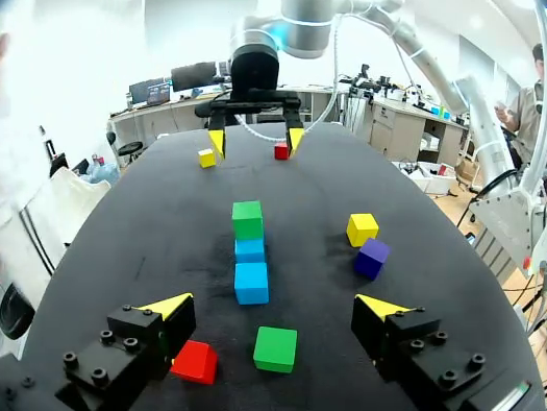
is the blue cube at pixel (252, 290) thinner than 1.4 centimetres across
No.
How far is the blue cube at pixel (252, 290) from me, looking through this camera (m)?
I'd estimate 0.194 metres.
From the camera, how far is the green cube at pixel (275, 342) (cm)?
Estimated at 14.9 centimetres.
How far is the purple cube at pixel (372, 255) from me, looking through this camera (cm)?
Close to 21.8 centimetres.
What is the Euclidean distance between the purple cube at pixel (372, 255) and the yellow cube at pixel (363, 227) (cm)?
approx 4.5 centimetres
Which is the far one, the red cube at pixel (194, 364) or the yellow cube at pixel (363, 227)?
I think the yellow cube.
